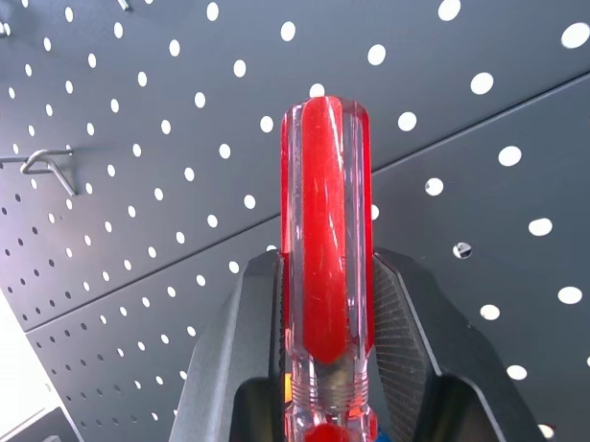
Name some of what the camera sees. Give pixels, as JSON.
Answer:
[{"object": "clear red handle", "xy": [324, 271]}]

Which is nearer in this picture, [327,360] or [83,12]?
[327,360]

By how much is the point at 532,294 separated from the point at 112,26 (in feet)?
0.697

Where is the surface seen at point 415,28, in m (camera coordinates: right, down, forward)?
(0.039, -0.062, 0.120)

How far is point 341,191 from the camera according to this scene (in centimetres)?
8.9

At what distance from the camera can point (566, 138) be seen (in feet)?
0.353

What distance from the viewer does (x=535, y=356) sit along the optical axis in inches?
5.02

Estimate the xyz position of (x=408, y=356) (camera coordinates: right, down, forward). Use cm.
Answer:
(2.0, 2.4, 6.7)

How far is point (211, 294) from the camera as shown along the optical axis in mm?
196

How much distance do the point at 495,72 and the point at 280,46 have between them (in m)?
0.076

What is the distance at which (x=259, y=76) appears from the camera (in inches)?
5.94

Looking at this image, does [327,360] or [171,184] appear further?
[171,184]

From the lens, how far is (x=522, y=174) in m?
0.115

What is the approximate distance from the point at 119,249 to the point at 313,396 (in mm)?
178

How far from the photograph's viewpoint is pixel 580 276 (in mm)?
115

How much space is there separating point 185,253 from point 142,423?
151mm

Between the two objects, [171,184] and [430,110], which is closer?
[430,110]

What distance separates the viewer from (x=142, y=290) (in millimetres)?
224
